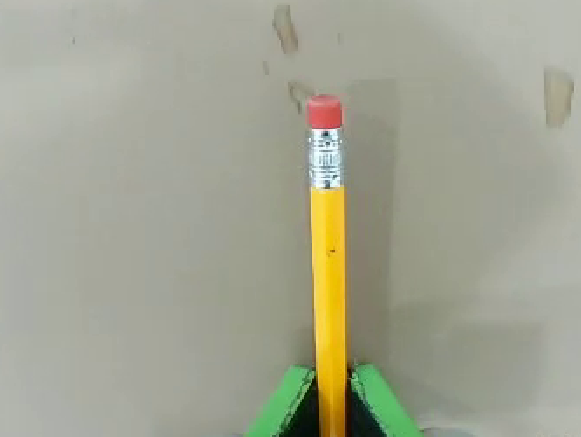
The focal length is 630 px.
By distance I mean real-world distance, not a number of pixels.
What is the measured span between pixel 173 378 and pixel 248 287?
35mm

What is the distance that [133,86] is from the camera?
132mm

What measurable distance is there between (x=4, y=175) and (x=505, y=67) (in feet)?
0.383

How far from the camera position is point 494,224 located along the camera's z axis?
0.450 feet

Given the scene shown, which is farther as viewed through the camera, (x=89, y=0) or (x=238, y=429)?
(x=238, y=429)

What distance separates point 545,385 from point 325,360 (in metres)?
0.062

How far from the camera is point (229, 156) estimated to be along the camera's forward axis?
0.136m

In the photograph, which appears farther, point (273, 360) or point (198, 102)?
point (273, 360)

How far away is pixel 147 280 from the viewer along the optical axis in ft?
0.489

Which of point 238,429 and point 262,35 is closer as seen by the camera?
point 262,35

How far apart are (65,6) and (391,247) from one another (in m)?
0.090

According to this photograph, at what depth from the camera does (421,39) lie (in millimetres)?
124

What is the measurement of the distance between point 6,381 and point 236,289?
0.253 ft

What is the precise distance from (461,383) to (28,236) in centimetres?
11.5

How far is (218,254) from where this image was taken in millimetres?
145

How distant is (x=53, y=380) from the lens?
16.3 centimetres

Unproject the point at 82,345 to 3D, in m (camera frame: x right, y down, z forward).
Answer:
(-0.055, 0.033, 0.158)

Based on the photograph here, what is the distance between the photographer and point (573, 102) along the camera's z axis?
0.412 feet

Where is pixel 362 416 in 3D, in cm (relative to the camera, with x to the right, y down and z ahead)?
(1.6, 4.4, 13.5)

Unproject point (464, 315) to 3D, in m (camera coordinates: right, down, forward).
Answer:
(0.042, 0.023, 0.146)

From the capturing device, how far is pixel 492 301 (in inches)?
5.69
